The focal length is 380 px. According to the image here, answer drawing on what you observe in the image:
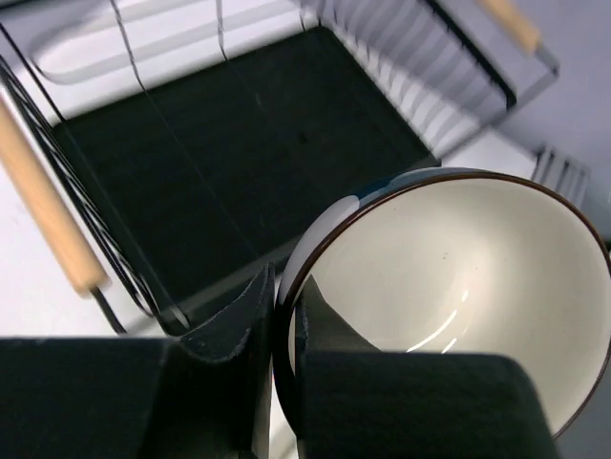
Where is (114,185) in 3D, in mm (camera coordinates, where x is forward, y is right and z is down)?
(437, -223, -55)

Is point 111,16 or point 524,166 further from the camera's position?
point 524,166

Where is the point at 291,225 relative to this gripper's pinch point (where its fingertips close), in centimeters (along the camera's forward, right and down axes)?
(31.8, -1.0, -2.6)

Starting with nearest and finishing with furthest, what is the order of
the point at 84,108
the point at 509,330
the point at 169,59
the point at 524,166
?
the point at 509,330 < the point at 84,108 < the point at 169,59 < the point at 524,166

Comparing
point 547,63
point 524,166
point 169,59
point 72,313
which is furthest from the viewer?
point 524,166

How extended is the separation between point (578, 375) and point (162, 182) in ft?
1.422

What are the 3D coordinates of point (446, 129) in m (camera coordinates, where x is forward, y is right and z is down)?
(0.610, 0.233, -0.168)

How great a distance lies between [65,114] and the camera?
0.459 metres

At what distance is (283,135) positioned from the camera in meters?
0.509

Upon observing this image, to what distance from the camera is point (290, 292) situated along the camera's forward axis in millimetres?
111

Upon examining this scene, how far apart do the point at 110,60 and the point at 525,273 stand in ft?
1.848

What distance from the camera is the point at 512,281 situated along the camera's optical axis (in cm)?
15.1

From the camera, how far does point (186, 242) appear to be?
433 mm

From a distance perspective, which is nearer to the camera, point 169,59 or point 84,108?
point 84,108

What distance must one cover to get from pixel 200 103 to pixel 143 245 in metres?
0.206

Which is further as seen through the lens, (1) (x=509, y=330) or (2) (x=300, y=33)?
(2) (x=300, y=33)

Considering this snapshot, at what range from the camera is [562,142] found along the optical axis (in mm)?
614

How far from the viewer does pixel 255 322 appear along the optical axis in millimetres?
90

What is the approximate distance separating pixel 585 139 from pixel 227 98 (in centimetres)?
56.2

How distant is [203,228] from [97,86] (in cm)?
24.6

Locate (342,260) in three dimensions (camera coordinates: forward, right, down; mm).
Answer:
(159, 16, 12)

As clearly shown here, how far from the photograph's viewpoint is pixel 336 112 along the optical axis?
0.536 meters

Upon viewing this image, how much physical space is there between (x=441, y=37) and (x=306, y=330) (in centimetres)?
62.3

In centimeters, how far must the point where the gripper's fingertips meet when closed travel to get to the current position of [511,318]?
9.5

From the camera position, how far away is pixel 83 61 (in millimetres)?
499

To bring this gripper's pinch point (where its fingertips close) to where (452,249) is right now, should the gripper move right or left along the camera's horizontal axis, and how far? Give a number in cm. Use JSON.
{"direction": "right", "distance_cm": 7.1}

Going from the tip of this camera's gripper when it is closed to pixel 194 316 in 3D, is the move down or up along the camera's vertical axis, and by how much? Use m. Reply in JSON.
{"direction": "down", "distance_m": 0.075}
